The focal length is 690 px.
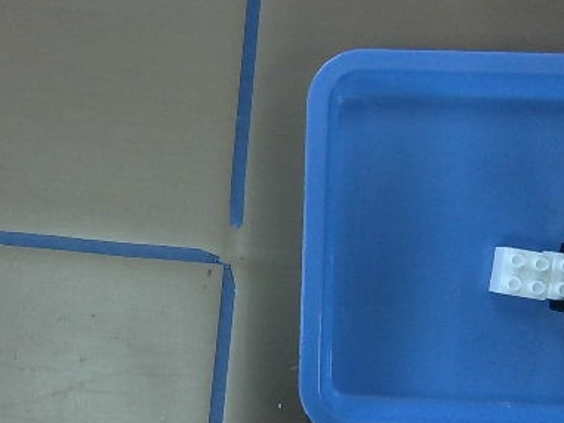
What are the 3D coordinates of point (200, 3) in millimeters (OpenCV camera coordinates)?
(-60, -153, 505)

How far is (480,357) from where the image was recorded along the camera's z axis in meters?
0.50

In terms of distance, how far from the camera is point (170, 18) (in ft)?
1.65

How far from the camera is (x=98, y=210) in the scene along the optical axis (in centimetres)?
49.4

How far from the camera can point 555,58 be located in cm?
48.0

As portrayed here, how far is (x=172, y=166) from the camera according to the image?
19.61 inches

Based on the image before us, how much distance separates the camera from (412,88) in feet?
1.64

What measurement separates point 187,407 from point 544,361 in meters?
0.26

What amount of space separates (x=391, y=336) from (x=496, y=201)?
122 millimetres

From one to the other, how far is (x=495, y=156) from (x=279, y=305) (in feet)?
0.62

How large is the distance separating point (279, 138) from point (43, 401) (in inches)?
10.14

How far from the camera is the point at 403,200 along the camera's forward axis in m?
0.51

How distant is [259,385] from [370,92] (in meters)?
0.23

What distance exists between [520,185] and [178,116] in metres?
0.25

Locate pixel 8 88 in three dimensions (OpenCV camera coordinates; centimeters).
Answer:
(-20.3, -9.2, 49.5)

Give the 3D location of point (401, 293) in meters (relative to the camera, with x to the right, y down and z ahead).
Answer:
(0.085, 0.059, 0.501)

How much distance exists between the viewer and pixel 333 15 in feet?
1.67

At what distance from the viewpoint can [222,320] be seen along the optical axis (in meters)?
0.49
